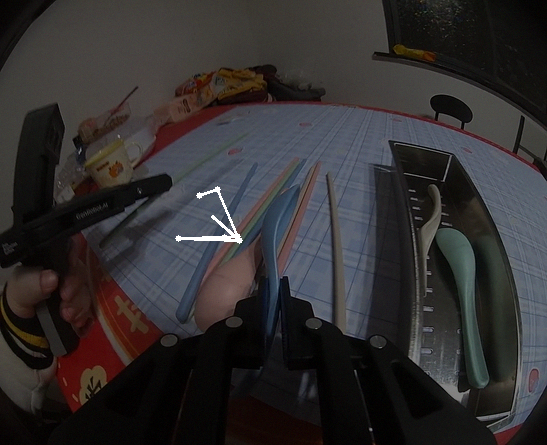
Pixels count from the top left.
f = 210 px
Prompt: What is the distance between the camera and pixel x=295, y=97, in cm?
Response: 90.5

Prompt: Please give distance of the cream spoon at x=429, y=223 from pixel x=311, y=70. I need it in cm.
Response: 128.7

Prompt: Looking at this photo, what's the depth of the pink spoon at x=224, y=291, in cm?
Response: 13.4

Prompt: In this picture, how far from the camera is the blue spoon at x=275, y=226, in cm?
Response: 14.6

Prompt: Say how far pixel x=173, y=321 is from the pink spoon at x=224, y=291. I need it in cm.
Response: 5.5

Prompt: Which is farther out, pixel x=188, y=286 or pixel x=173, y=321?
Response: pixel x=188, y=286

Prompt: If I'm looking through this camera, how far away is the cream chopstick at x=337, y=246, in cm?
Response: 16.6

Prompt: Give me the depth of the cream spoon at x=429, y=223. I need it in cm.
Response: 13.8

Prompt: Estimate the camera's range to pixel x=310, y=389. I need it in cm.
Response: 9.6

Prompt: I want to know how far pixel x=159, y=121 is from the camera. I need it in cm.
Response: 58.0

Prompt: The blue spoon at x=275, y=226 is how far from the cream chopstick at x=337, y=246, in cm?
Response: 5.7

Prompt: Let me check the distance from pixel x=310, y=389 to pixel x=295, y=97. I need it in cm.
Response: 110.7

